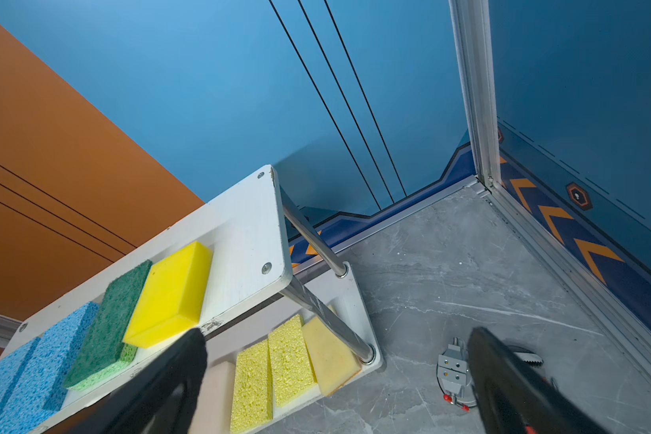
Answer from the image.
Which ways, and how much each, should the gripper shift so its fingertips land on the blue sponge at 37,398 (m)?
Should be 0.311 metres to the left, 0.223 metres down and 0.099 metres forward.

Tell me the horizontal and vertical moves to align the end effector with the dark green sponge at 105,355. (in m)
The move is 0.229 metres to the left and 0.173 metres down.

For alignment with the bright yellow sponge at 169,306, what lateral step should the arm take (m)?
From here, 0.160 metres to the left.

Along the line the hand is pointing, how far ahead of the fingertips does the bright yellow sponge at 169,306 lie (m)?
0.124 metres or so.

How much more forward travel do the fingers need to be level with the dark green sponge at 105,355 (m)?
0.109 metres forward.

